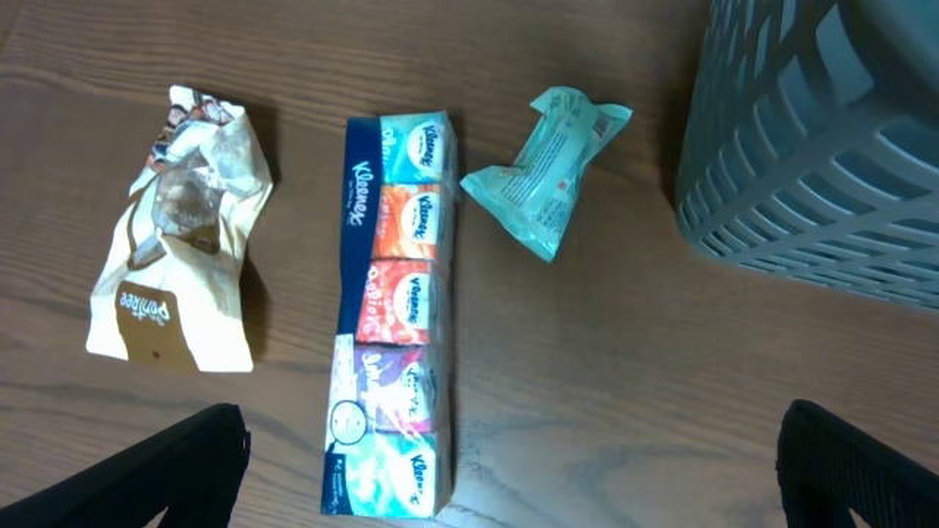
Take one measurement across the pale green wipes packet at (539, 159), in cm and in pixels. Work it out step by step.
True size ~ 11.1 cm
Opposite edges: (503, 227), (577, 90)
Size in the image = sqrt((577 - 503)**2 + (227 - 90)**2) = 156 px
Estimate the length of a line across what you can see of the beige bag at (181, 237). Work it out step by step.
True size ~ 22.3 cm
Opposite edges: (167, 365), (198, 93)
Size in the image = sqrt((198 - 167)**2 + (365 - 93)**2) = 274 px
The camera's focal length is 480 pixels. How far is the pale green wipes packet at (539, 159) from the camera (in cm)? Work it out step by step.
Depth = focal length * true size / size in the image = 480 * 11.1 / 156 = 34.2 cm
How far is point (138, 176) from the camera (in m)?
0.41
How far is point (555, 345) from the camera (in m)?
0.35
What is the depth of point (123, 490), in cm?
6.7
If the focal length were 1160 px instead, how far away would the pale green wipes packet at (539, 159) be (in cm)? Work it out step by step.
Depth = focal length * true size / size in the image = 1160 * 11.1 / 156 = 82.5 cm
